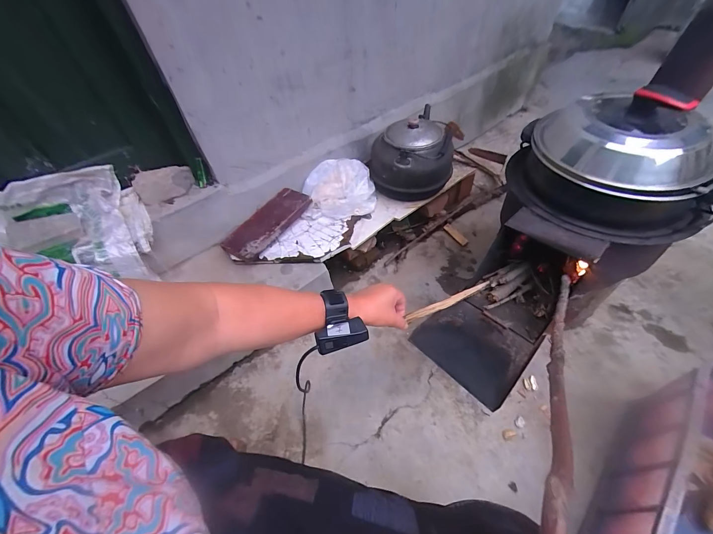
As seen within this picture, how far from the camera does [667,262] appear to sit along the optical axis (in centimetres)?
98.7

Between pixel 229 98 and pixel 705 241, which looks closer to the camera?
pixel 229 98

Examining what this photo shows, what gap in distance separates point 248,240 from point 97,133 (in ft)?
1.40

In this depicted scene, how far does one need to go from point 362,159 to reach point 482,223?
503 millimetres

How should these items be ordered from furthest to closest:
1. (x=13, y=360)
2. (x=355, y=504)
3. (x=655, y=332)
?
(x=655, y=332)
(x=355, y=504)
(x=13, y=360)

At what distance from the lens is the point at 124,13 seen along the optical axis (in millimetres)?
567

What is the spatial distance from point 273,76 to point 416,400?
885 millimetres

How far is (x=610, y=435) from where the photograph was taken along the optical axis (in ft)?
2.17

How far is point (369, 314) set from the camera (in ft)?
1.56

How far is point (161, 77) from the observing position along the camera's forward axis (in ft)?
2.16

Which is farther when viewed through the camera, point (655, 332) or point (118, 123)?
point (655, 332)

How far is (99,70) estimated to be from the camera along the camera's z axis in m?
0.65

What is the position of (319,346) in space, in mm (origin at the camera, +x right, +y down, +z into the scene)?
(-50, 107, 410)

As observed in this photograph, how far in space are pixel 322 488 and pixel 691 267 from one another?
4.284 feet

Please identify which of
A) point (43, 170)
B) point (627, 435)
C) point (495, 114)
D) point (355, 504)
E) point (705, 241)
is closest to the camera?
point (355, 504)

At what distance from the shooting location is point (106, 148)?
0.77m

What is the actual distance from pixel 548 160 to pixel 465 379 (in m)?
0.52

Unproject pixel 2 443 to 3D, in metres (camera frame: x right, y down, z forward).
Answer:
(-0.178, 0.089, 0.153)

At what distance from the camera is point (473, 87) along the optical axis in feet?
4.12

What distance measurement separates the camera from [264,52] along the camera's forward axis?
689mm

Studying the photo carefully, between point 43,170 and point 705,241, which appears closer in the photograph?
point 43,170

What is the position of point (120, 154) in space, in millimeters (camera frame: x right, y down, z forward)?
(-609, -290, 786)

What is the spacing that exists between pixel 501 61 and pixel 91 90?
149.6 cm
